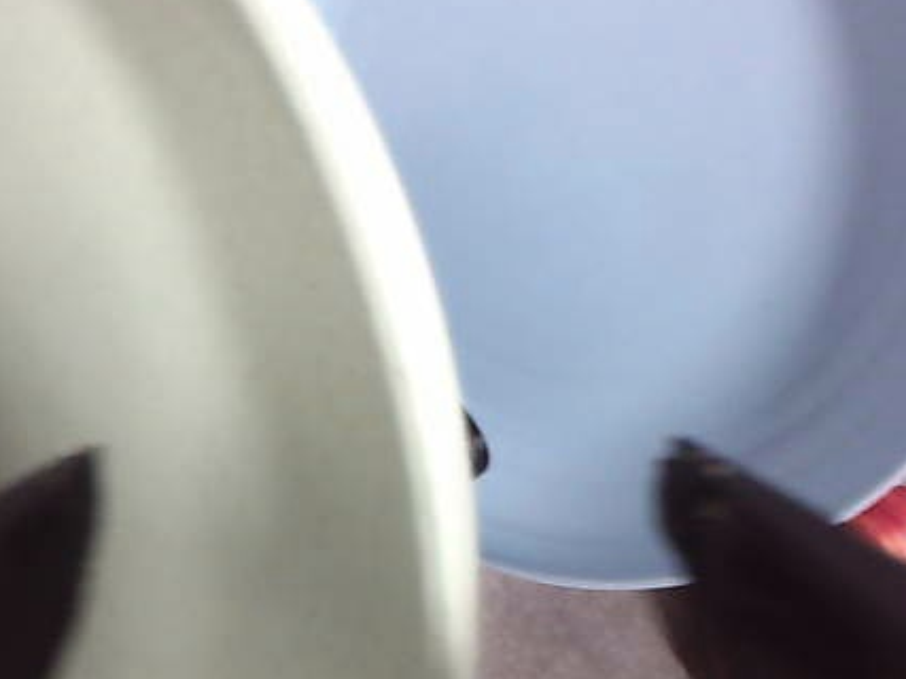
gripper pushed 200 mm where it points... still short of the round blue plate at column 686, row 151?

no

Which direction and how far sideways to align the fingertips with the round blue plate at column 686, row 151? Answer in a sentence.

With respect to the gripper tips, the lateral displacement of the round blue plate at column 686, row 151 is 67 mm to the right.

